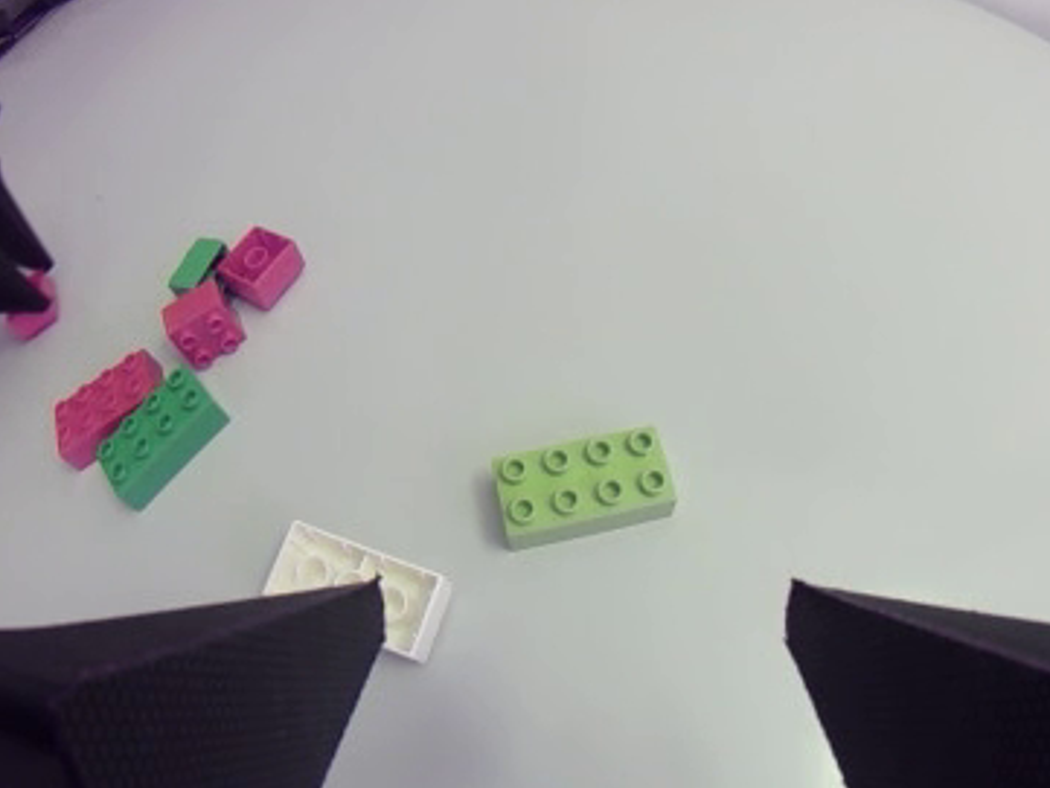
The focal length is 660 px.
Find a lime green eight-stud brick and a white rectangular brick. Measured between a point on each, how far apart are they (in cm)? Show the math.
Lime green eight-stud brick: at (594, 487), depth ≈ 23.7 cm
White rectangular brick: at (315, 559), depth ≈ 22.2 cm
Difference in the image plane ≈ 10.5 cm
Depth difference = 23.7 − 22.2 = 1.5 cm
Straight-line distance = √(difference in the image plane² + depth difference²) = √(10.5² + 1.5²) = 10.6 cm
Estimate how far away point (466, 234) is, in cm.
31.7
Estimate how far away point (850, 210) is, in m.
0.329
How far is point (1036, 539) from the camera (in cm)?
24.5
